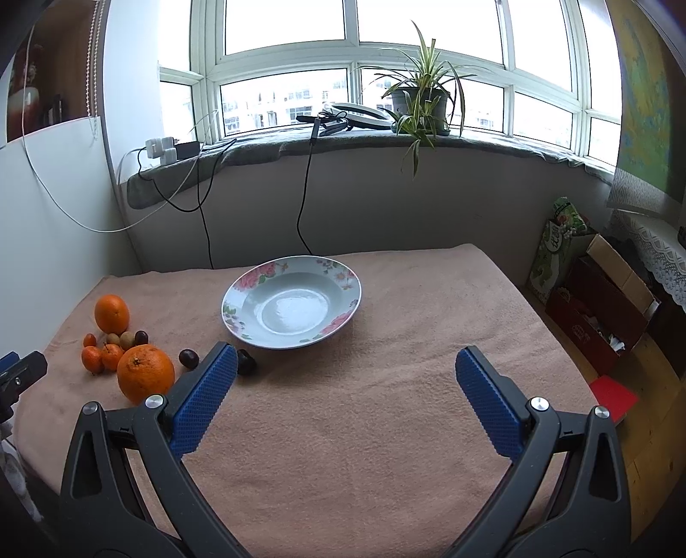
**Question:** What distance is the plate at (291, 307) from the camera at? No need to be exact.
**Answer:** Maybe 14 inches.

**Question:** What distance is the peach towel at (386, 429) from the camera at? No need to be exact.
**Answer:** Maybe 8 inches.

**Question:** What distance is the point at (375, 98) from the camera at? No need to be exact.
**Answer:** Maybe 43 inches.

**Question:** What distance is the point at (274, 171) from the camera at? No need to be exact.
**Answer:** Maybe 20 inches.

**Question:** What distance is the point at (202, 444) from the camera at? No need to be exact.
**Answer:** Maybe 7 inches.

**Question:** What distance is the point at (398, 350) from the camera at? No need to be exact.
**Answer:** Maybe 11 inches.

